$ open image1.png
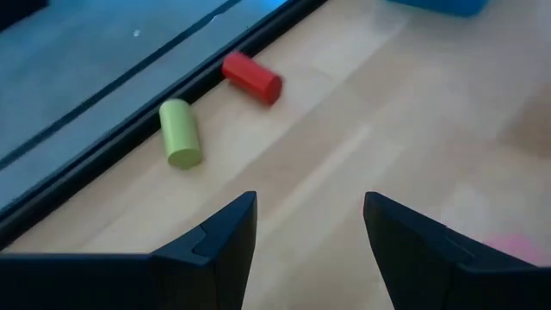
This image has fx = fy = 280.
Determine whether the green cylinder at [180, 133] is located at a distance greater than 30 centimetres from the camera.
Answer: no
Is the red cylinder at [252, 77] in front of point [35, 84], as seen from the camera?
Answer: yes
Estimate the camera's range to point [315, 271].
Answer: 20.6 centimetres
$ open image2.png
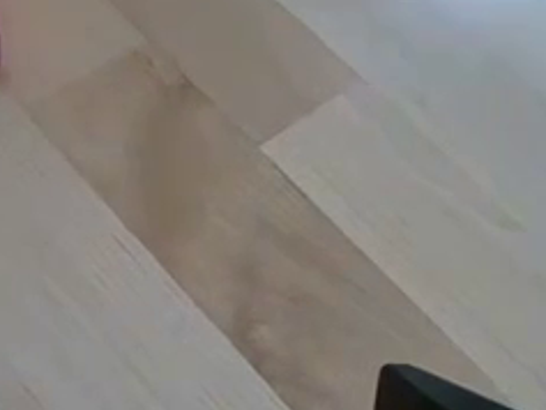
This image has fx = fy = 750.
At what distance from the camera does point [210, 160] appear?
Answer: 21.3 centimetres
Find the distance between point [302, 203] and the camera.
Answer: 21.3 centimetres
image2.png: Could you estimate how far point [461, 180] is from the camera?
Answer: 23.4 centimetres
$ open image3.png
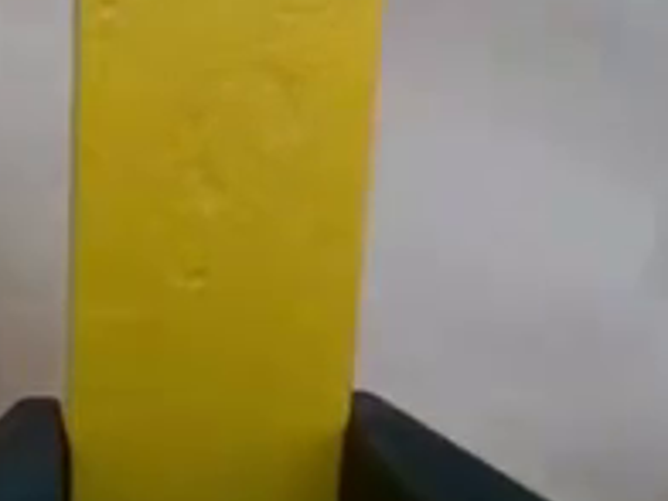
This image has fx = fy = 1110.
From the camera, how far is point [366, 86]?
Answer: 9.4 centimetres
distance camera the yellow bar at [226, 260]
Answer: 9.2 centimetres
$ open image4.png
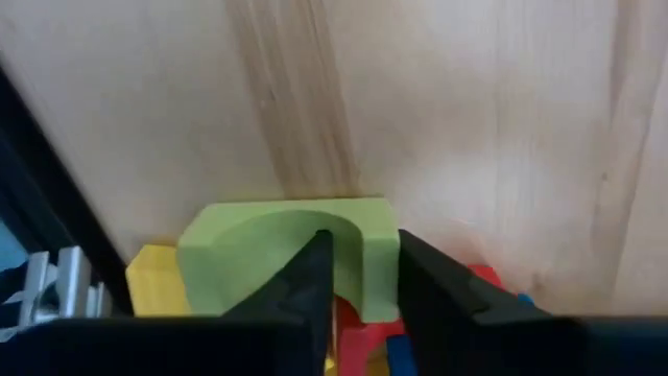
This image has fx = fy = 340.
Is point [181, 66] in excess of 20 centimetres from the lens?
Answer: no
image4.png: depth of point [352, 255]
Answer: 9.6 centimetres
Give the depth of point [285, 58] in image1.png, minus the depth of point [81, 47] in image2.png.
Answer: 9.0 centimetres
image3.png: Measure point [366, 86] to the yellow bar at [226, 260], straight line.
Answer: 1.8 centimetres
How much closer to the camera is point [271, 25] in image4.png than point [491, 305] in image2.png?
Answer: 12.3 centimetres
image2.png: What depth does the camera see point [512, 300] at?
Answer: 21.5 centimetres
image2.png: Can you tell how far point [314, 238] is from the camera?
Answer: 20.8 centimetres
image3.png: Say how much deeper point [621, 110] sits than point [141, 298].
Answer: 15.7 centimetres
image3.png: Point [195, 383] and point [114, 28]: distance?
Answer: 3.0 centimetres
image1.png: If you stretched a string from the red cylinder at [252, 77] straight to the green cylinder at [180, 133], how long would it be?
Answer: 8.6 centimetres
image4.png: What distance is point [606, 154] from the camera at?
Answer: 10.7 centimetres
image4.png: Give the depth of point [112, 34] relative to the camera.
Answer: 9.0 centimetres
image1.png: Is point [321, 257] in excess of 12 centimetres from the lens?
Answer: yes
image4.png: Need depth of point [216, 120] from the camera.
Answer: 10.1 centimetres
